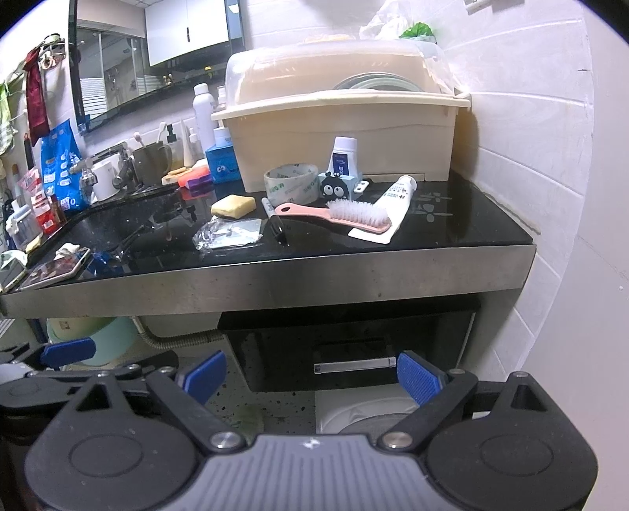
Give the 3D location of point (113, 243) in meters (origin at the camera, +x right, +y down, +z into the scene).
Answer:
(-0.353, -0.071, 0.423)

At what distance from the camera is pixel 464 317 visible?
1.526ft

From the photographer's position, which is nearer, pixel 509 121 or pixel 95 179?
pixel 509 121

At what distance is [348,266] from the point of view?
0.319 meters

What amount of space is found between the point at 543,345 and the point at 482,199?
0.244 m

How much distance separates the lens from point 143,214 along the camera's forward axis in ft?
1.688

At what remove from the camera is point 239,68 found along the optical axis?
389mm

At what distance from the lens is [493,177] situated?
1.257 ft

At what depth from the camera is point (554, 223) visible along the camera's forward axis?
0.255 meters

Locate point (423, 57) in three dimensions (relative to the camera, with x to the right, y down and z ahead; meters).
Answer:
(0.225, -0.468, 0.440)

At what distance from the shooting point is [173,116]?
0.649 m

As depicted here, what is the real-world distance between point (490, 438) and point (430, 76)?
0.612 meters

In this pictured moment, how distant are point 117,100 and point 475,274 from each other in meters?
0.970

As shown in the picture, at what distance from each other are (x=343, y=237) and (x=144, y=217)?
1.348ft

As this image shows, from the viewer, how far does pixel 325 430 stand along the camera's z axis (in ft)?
2.117

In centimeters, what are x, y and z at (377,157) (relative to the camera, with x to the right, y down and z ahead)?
(10.6, -21.2, 45.0)

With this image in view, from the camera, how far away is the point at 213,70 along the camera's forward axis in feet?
1.856

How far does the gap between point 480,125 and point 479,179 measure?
0.097m

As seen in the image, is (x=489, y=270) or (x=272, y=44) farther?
(x=272, y=44)

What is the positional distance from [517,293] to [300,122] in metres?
0.420
